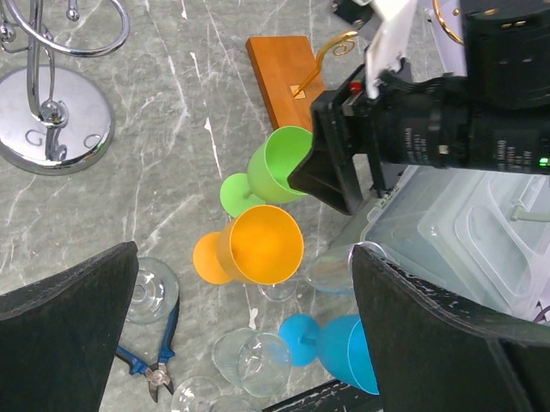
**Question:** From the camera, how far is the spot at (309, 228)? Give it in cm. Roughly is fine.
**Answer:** Somewhere near 61 centimetres.

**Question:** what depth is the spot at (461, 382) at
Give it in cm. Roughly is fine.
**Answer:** That's 7 centimetres.

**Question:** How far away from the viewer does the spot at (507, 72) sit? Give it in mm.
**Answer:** I'd say 189 millimetres.

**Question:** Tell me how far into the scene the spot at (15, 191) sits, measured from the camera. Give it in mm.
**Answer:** About 433 millimetres from the camera.

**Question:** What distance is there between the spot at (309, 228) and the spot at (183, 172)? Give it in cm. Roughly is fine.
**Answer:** Roughly 22 centimetres.

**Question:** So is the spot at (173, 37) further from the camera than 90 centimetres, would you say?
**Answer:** No.

